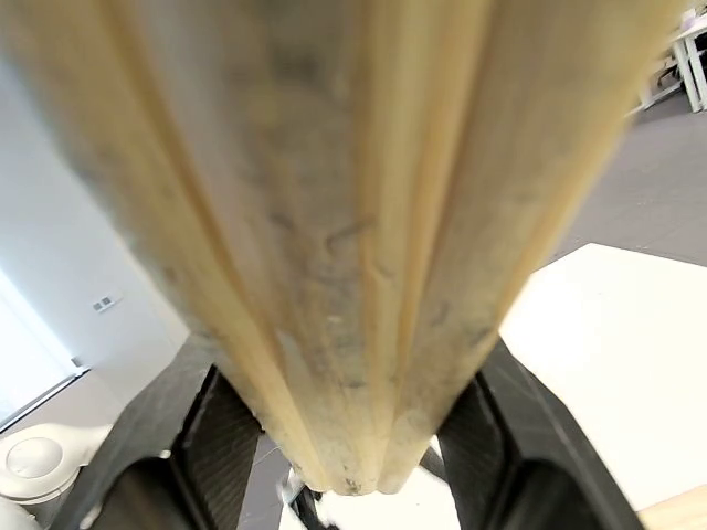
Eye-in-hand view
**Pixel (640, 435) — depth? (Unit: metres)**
0.33 m.

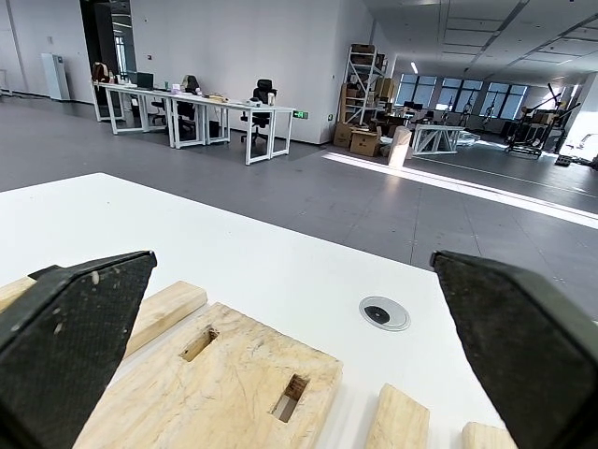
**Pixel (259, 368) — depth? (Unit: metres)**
0.22 m.

